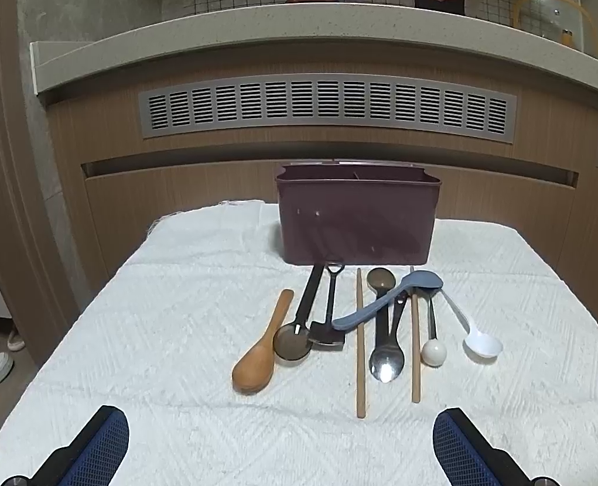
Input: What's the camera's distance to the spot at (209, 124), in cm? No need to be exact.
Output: About 53 cm
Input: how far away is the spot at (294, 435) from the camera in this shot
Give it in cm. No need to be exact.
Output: About 22 cm
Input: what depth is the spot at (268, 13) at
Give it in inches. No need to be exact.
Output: About 17 in
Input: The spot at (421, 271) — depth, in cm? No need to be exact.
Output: About 38 cm
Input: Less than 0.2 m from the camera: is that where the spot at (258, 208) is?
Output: No
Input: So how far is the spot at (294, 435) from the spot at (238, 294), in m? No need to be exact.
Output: About 0.18 m
